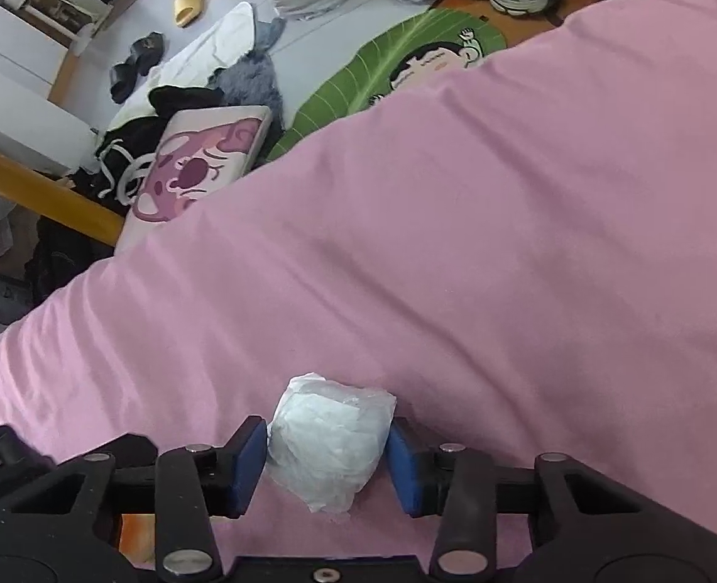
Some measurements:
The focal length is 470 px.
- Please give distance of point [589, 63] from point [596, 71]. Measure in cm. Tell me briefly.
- Around 0.5 cm, point to point.
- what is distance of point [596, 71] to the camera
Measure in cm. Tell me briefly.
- Close to 14.3 cm.
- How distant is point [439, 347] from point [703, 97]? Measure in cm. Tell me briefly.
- Just about 12.9 cm.
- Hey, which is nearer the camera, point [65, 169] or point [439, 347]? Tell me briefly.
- Should be point [439, 347].
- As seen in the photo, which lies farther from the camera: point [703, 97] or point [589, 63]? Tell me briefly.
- It's point [589, 63].
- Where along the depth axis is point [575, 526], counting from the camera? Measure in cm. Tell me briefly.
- 6.2 cm from the camera.
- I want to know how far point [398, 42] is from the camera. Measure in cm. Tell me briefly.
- About 80.6 cm from the camera.
